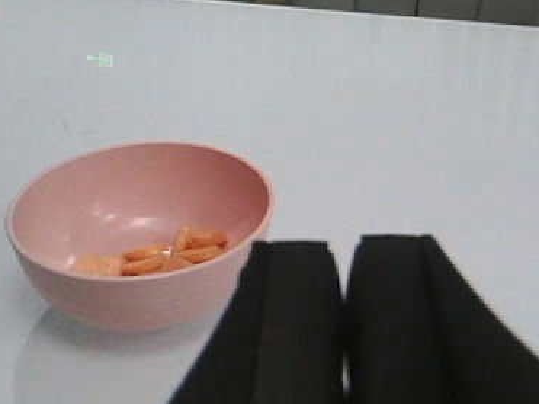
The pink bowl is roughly 12.5 cm across.
